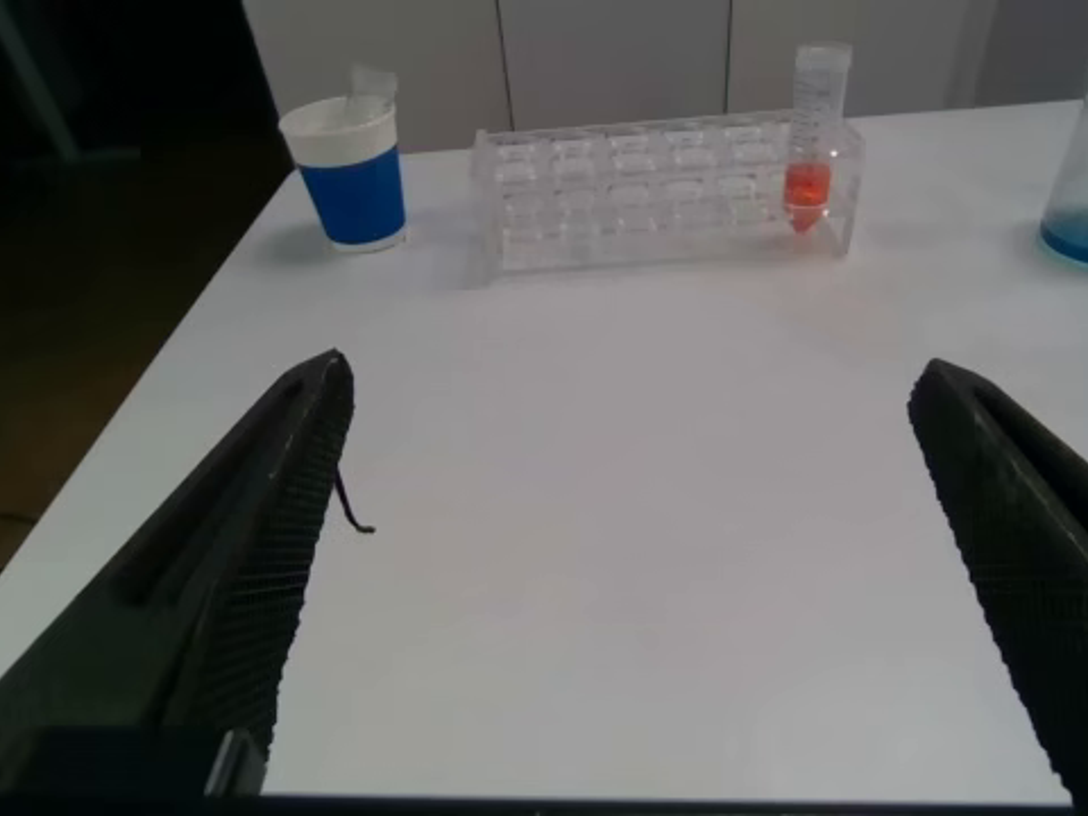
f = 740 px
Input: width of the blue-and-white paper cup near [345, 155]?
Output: Around 6.2 cm.
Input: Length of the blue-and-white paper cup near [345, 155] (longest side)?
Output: Around 10.8 cm.
